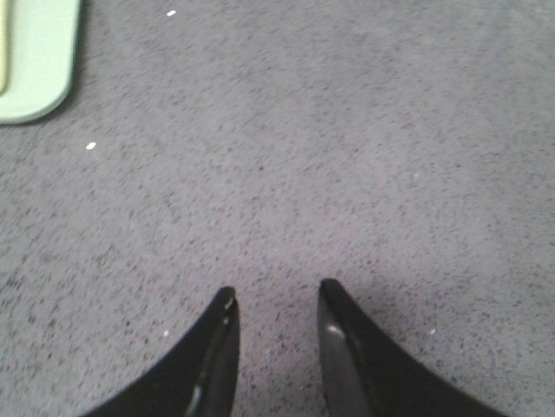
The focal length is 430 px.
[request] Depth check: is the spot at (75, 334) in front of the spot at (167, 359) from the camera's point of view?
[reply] nope
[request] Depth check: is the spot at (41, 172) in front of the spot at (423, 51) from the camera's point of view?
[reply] yep
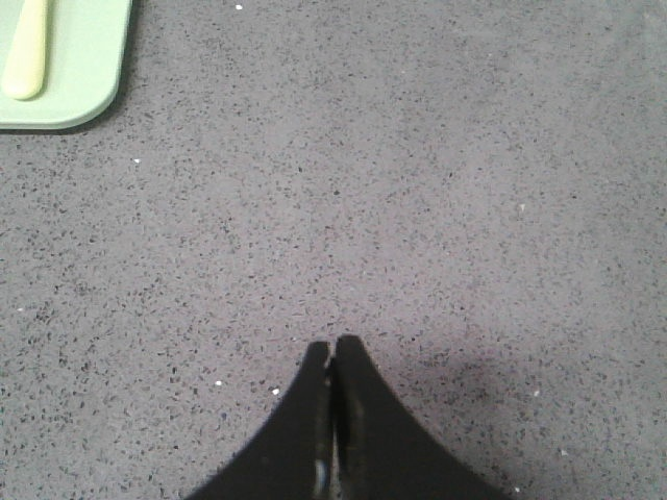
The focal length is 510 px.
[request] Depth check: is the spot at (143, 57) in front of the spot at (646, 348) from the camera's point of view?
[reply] nope
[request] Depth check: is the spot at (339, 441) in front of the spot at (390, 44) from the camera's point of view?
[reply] yep
